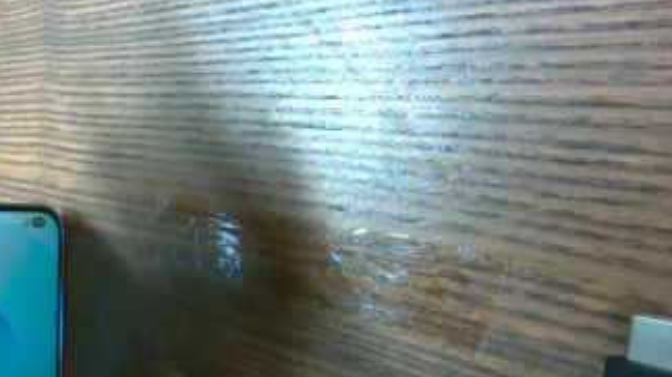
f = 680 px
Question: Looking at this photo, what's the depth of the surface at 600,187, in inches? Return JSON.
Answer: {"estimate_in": 4.3}

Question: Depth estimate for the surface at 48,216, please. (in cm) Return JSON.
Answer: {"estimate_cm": 17.6}

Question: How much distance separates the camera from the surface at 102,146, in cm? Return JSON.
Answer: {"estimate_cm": 18.5}

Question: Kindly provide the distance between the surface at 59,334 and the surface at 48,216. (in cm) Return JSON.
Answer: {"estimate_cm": 3.4}

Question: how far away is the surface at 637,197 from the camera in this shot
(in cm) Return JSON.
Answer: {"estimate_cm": 10.7}

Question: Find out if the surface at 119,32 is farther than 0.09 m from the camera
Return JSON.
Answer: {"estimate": true}

